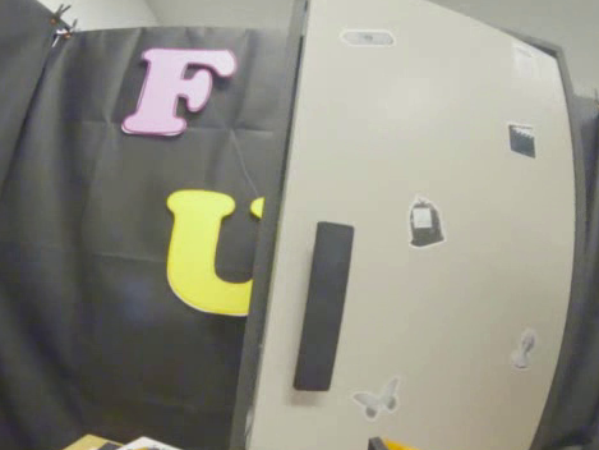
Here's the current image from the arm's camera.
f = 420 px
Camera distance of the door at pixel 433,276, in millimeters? approx. 423 millimeters
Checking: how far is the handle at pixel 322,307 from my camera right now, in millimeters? approx. 396 millimeters
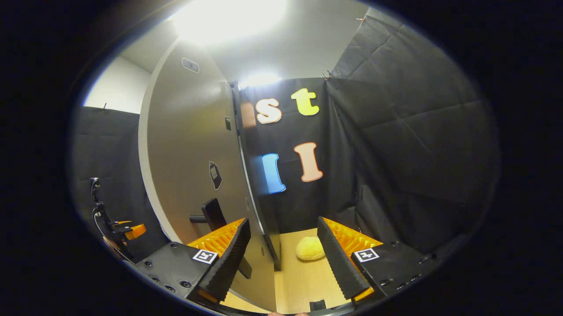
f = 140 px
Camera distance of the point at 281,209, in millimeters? approx. 927 millimeters
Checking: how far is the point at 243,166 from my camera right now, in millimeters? approx. 405 millimeters
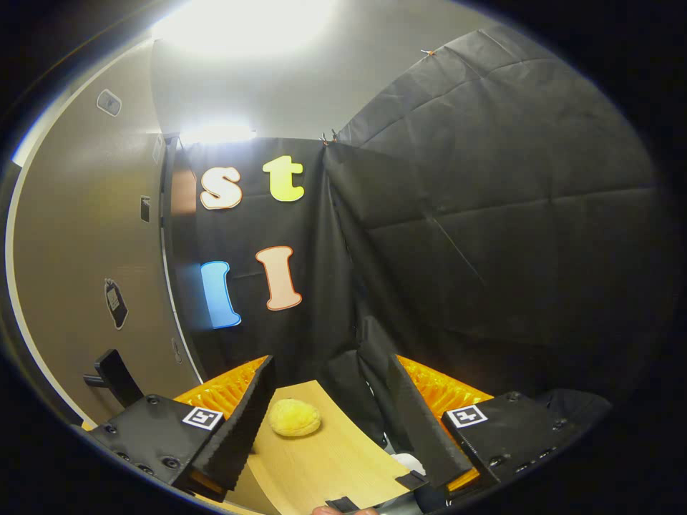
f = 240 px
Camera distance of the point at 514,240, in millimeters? approx. 373 millimeters
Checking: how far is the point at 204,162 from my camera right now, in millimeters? approx. 752 millimeters
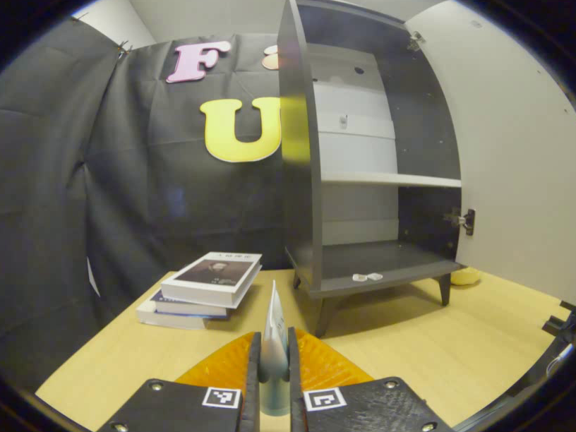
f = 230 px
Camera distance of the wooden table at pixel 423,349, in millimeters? approx. 308 millimeters
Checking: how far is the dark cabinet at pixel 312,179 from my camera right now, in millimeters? approx. 347 millimeters
